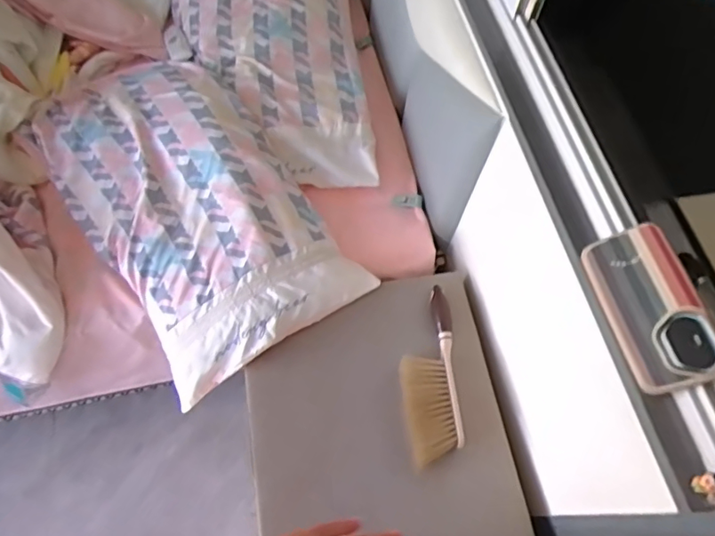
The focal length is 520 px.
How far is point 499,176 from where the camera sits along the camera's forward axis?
0.87 m

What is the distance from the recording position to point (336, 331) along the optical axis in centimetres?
82.1

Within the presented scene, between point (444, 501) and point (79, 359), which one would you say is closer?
point (444, 501)

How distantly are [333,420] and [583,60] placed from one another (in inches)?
46.12

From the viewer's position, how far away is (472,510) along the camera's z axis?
2.378 ft

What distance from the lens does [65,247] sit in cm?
86.1

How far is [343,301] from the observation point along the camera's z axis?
84.8cm

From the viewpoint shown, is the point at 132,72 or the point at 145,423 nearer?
the point at 132,72

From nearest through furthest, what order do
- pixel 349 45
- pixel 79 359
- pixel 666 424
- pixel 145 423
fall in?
pixel 666 424, pixel 79 359, pixel 349 45, pixel 145 423

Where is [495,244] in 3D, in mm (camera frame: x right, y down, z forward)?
(241, -41, 925)

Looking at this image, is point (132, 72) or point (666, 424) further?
point (132, 72)

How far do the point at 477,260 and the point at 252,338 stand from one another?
0.42m

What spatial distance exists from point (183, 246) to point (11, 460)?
59.8cm

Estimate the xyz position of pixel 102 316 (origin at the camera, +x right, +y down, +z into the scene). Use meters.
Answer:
(-0.422, 0.079, 0.830)

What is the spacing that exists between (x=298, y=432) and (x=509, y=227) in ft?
1.62

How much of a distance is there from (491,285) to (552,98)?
38.9 centimetres

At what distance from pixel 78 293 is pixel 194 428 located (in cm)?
44.1

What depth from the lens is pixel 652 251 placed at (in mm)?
544

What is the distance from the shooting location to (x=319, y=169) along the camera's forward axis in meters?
0.93

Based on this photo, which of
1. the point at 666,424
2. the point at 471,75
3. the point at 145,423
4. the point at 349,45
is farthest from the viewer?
the point at 145,423

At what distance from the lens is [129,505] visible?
1.04 m

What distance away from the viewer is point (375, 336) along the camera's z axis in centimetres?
81.5

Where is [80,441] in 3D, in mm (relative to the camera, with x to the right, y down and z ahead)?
(-579, 363, 1033)
